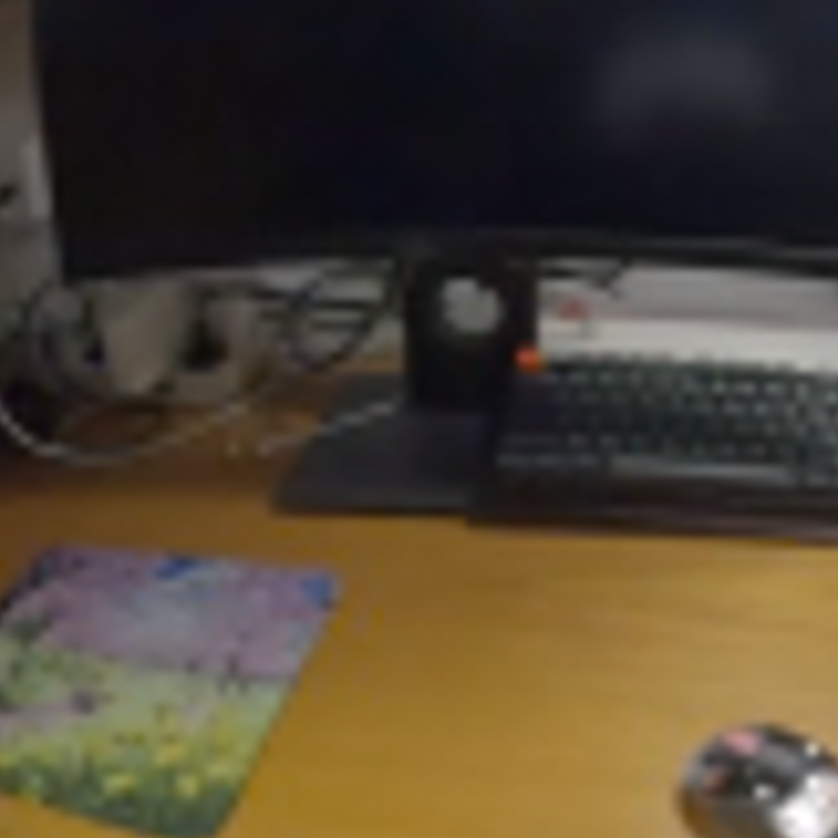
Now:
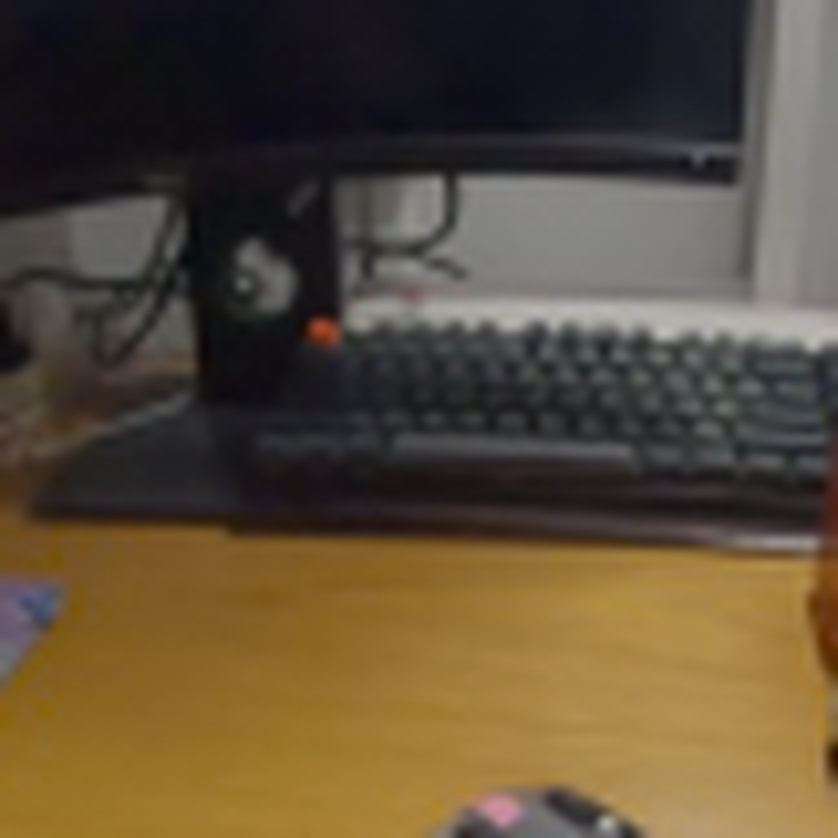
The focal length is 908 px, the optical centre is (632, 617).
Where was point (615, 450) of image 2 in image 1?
[777, 471]
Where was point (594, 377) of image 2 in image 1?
[755, 409]
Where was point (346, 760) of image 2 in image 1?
[611, 707]
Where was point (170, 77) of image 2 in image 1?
[423, 166]
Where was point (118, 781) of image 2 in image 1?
[439, 728]
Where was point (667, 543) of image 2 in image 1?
[811, 541]
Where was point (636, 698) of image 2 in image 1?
[803, 661]
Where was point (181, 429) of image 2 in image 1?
[395, 429]
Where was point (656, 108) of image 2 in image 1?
[820, 224]
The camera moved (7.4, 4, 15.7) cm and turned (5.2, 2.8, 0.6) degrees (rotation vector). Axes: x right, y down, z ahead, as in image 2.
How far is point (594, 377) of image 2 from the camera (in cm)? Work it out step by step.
Same point in image 1: (755, 409)
Lens distortion: small
Without the rotation = (755, 409) rotated by (-5.2, -2.8, -0.6) degrees = (707, 494)
Parallax in y = 494 - 377 = 117 px
Pixels from centre = 494 - 617 = -123 px
Depth = (focal length * move down - pixels from centre * move ahead) / parallax = (908 * 4 - (-123) * 15.7) / 117 = (3632 - (-1931.1)) / 117 = 5563.1 / 117 = 47.5 cm
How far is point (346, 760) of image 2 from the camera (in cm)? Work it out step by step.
Same point in image 1: (611, 707)
Lens distortion: too large to triangulate
Depth by eye ~ 32.9 cm
